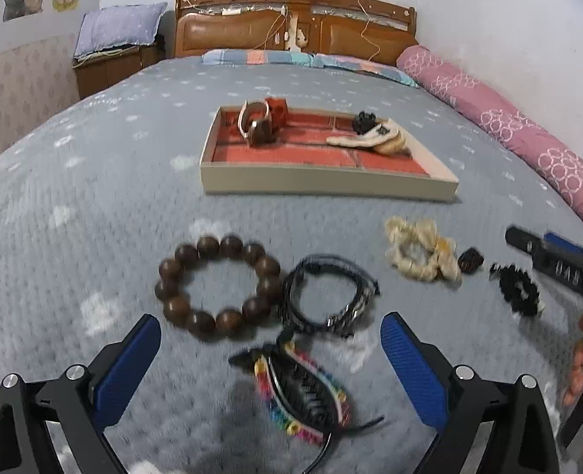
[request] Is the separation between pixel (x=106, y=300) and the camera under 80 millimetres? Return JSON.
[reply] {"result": false}
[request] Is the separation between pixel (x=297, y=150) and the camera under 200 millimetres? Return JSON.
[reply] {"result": false}
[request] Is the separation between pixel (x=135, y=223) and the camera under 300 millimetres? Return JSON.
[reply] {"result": true}
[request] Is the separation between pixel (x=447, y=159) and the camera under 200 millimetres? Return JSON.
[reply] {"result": false}
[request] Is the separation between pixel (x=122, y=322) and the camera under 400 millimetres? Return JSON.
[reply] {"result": true}
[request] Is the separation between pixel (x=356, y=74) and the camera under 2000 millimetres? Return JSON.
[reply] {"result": true}
